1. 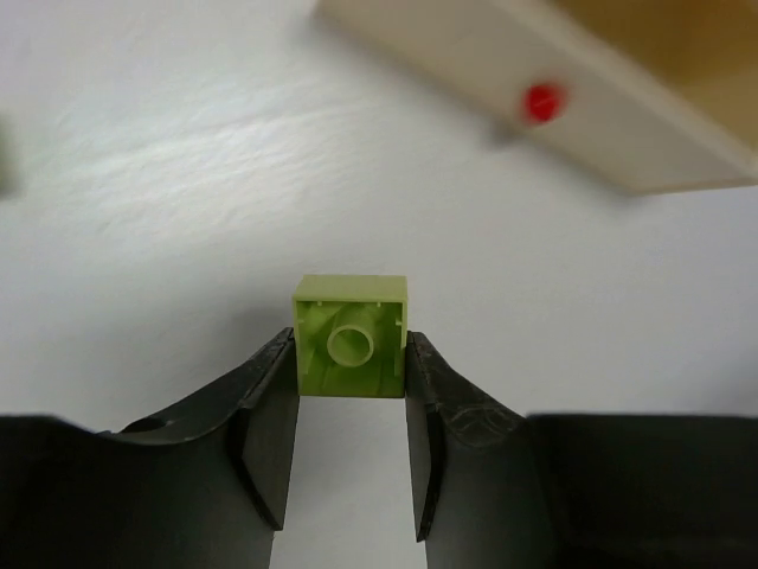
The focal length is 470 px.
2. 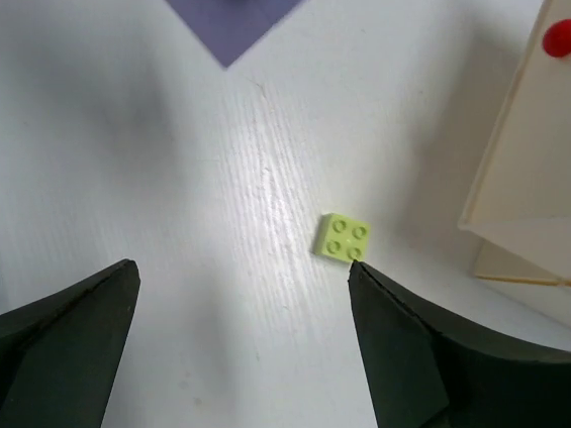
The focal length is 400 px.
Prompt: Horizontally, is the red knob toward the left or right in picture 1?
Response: right

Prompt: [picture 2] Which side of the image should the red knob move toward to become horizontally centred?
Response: left

